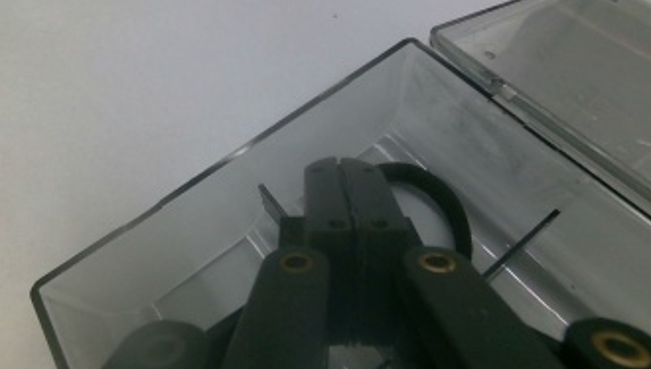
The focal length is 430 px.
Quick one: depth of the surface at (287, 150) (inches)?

5in.

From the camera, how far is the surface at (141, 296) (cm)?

13cm.

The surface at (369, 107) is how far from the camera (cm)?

14cm.

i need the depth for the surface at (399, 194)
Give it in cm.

15cm.

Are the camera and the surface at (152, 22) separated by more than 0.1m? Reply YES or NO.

YES.

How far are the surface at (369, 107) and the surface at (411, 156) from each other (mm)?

29mm.

